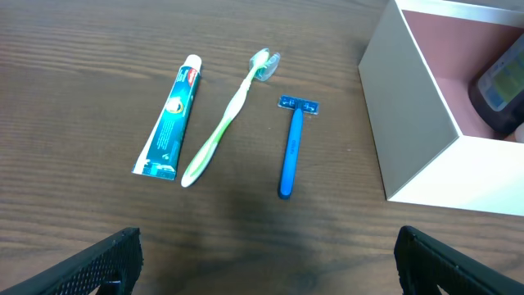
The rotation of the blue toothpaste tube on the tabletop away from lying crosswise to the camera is 79 degrees.
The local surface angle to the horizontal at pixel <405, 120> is 88 degrees.
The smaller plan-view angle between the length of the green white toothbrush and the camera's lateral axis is 65 degrees.
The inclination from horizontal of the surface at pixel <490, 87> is 89 degrees.
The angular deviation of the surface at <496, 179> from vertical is 0 degrees.
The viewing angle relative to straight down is 36 degrees.
